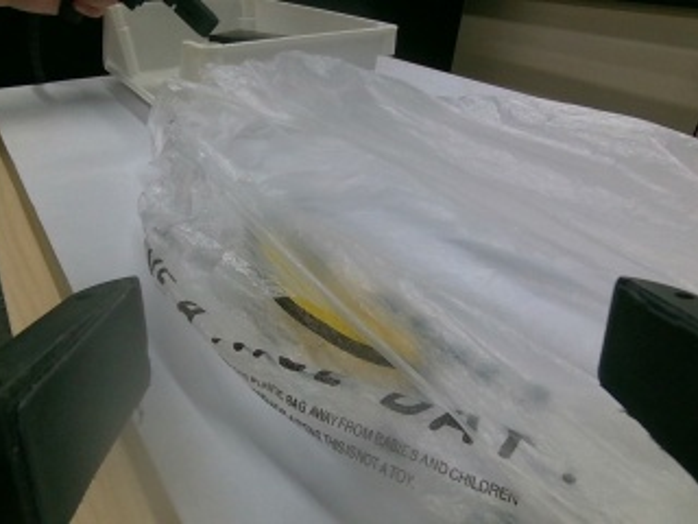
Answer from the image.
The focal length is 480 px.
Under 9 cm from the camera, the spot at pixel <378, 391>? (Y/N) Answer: N
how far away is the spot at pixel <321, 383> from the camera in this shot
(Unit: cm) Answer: 14.8
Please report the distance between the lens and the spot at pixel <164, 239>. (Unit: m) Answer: 0.210
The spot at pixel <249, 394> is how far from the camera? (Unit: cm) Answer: 19.4
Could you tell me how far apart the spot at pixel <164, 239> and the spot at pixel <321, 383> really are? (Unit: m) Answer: 0.108
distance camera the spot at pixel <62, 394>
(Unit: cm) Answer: 6.1
